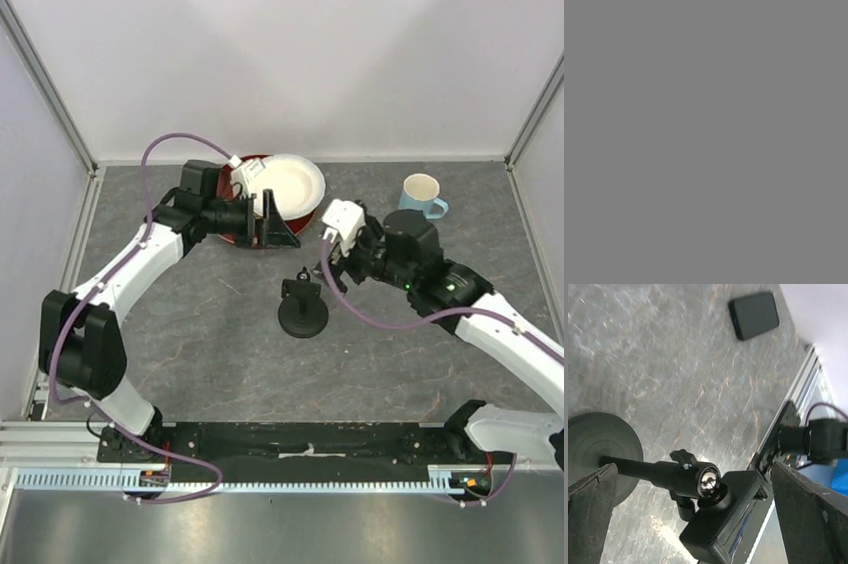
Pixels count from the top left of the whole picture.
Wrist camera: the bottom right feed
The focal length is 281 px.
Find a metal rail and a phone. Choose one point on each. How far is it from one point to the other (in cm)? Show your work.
Metal rail: pixel (800, 401), depth ≈ 68.8 cm
Phone: pixel (753, 315), depth ≈ 53.0 cm
Offset in the image plane ≈ 20.8 cm
Depth offset = 68.8 - 53.0 = 15.8 cm
Total distance = √(offset in the image plane² + depth offset²) = √(20.8² + 15.8²) = 26.1 cm
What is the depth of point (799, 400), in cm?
68.1
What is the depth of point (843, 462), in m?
0.844
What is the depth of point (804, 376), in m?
0.701
